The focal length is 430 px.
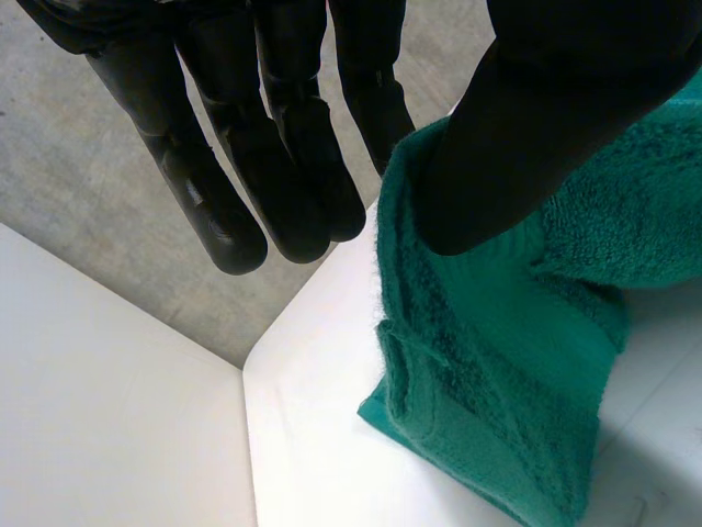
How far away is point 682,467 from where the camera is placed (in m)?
0.19

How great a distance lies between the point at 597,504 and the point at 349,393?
0.28m

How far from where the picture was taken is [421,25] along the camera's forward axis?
0.67 meters

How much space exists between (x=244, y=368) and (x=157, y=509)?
337 millimetres

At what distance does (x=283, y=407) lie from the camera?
0.53m

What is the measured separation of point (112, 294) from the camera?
0.63m

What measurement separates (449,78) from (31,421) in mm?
703

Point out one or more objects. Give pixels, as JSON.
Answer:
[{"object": "towel", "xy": [494, 362]}]

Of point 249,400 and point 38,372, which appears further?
point 249,400

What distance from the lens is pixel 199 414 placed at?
1.719ft

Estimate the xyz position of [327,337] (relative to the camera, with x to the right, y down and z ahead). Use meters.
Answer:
(-0.032, 0.092, 0.561)

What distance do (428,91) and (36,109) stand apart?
0.56m

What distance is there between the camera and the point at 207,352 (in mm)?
686

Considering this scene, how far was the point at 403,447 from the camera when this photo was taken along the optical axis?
364 millimetres

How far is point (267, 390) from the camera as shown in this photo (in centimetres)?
58.8

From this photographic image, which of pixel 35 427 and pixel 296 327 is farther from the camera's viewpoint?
pixel 296 327

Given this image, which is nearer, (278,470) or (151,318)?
(278,470)

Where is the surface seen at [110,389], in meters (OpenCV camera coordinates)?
(-0.257, 0.130, 0.454)
